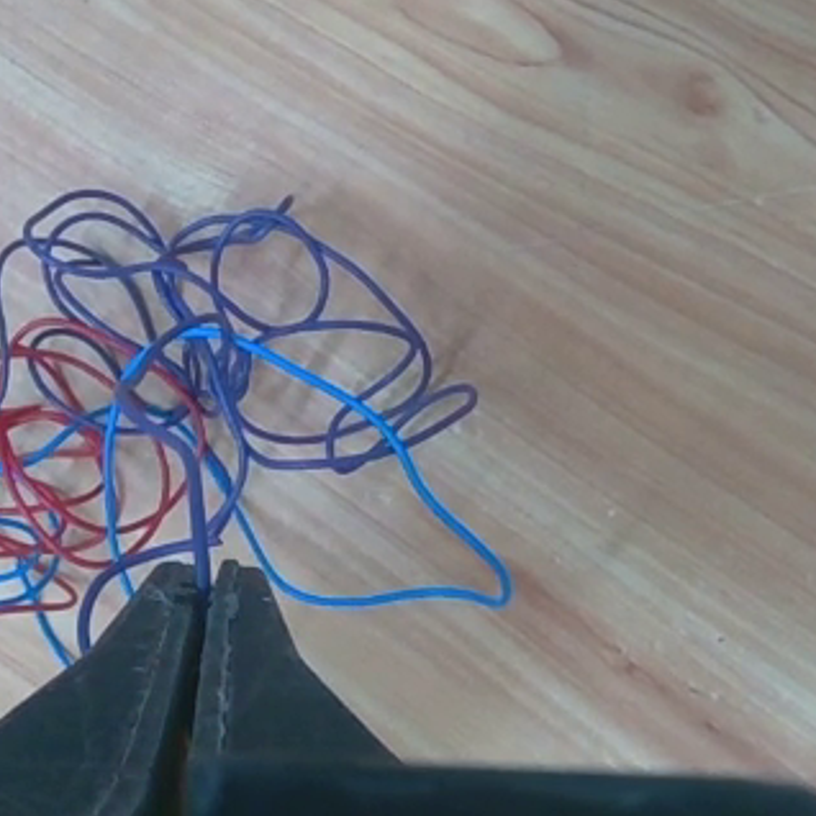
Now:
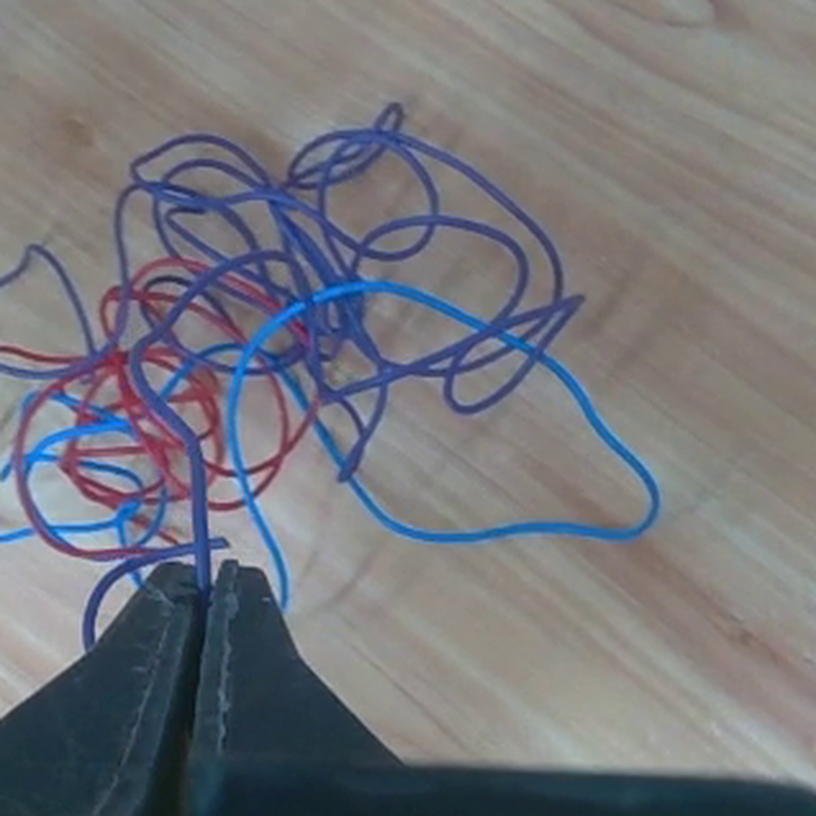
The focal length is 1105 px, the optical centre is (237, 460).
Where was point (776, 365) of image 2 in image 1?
[643, 398]
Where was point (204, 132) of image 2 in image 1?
[86, 187]
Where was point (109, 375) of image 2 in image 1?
[10, 429]
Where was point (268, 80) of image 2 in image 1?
[141, 135]
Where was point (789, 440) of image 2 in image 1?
[660, 471]
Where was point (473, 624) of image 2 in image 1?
[369, 662]
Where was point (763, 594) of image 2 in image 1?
[644, 624]
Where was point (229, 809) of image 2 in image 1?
on the gripper
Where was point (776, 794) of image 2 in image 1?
on the gripper
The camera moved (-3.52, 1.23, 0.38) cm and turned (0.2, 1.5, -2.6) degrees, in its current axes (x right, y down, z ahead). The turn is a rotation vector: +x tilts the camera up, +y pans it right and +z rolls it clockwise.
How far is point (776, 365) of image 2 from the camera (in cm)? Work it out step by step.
Same point in image 1: (643, 398)
Lens distortion: small
Without the rotation = (643, 398) rotated by (-0.2, -1.5, 2.6) degrees = (613, 420)
Disparity in x = 613 − 776 = -163 px
Pixels from centre = 613 − 237 = 376 px
Depth = (focal length × move right − pixels from centre × move ahead) / disparity = (1105 × (-3.52) − 376 × 0.38) / (-163) = (-3889.6 − 142.88) / (-163) = -4032.48 / (-163) = 24.7 cm
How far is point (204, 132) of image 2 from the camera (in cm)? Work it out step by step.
Same point in image 1: (86, 187)
Lens distortion: small
Without the rotation = (86, 187) rotated by (-0.2, -1.5, 2.6) degrees = (69, 183)
Disparity in x = 69 − 204 = -135 px
Pixels from centre = 69 − 237 = -168 px
Depth = (focal length × move right − pixels from centre × move ahead) / disparity = (1105 × (-3.52) − (-168) × 0.38) / (-135) = (-3889.6 − (-63.84)) / (-135) = -3825.76 / (-135) = 28.3 cm
